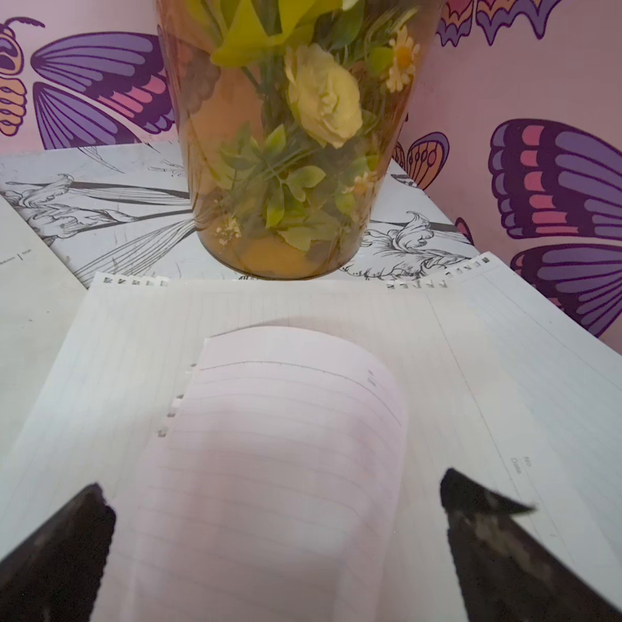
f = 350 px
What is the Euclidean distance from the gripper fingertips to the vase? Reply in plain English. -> The straight-line distance between the gripper tips and the vase is 17 cm.
